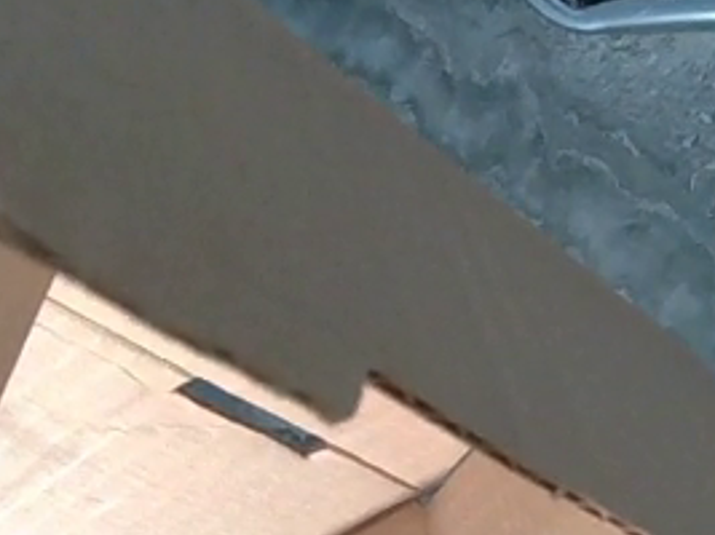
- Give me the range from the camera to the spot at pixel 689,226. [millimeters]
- About 205 mm.
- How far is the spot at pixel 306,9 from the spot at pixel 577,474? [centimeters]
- About 25.4 cm.
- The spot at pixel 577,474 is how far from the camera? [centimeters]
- About 7.1 cm.
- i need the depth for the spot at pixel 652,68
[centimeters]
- About 21.9 cm.
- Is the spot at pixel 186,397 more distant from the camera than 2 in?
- Yes.
